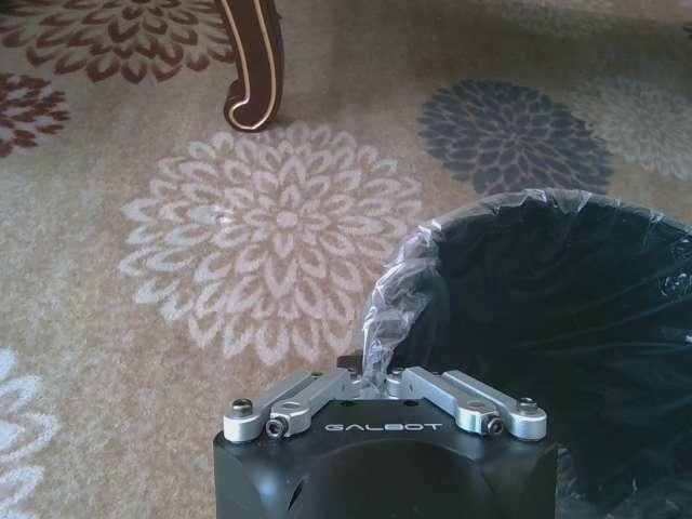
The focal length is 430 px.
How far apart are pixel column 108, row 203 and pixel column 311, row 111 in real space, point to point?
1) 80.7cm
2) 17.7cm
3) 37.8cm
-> 3) 37.8cm
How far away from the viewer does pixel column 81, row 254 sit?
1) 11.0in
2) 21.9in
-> 2) 21.9in
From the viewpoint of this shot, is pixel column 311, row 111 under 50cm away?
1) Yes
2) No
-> 2) No
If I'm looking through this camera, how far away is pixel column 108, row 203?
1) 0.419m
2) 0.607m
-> 2) 0.607m
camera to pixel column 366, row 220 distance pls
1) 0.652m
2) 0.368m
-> 1) 0.652m
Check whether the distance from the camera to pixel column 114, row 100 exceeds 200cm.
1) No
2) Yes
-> 1) No
